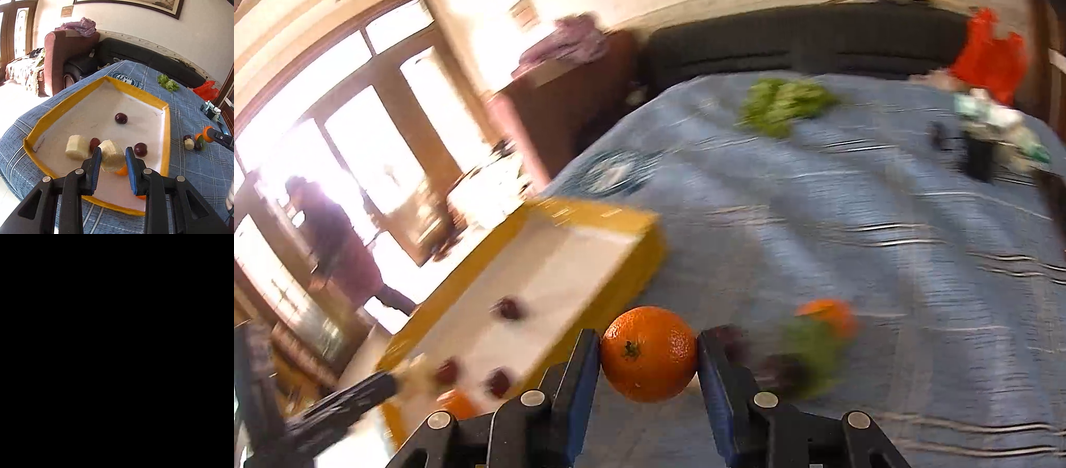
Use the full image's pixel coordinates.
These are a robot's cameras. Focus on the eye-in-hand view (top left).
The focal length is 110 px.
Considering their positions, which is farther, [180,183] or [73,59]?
[73,59]

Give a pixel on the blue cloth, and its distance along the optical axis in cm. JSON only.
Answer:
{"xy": [195, 167], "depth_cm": 21.6}

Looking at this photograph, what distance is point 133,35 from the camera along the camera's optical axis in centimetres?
140.0

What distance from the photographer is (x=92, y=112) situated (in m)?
0.26

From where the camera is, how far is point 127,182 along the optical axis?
160mm

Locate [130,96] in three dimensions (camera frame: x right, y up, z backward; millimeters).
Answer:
(46, 65, -356)

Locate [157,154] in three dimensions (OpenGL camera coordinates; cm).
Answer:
(8.8, -8.0, -22.0)

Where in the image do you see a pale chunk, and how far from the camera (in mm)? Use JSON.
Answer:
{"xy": [112, 156], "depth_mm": 112}

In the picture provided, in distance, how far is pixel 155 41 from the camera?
53.41 inches

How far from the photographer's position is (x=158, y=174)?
6.9cm

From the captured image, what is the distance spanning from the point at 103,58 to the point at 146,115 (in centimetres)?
147.0

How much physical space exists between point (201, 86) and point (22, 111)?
2.28 metres

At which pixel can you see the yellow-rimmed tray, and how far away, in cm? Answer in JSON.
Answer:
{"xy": [167, 136], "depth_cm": 22.6}

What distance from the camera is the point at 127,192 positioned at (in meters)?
0.15

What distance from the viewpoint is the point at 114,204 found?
0.414 feet

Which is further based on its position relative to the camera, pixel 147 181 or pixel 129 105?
pixel 129 105

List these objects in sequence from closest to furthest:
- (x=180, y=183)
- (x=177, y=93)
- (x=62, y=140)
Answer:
1. (x=180, y=183)
2. (x=62, y=140)
3. (x=177, y=93)

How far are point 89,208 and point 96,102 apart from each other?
9.59 inches

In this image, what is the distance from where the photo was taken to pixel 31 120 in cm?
18.4

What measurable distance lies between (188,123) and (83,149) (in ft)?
1.20
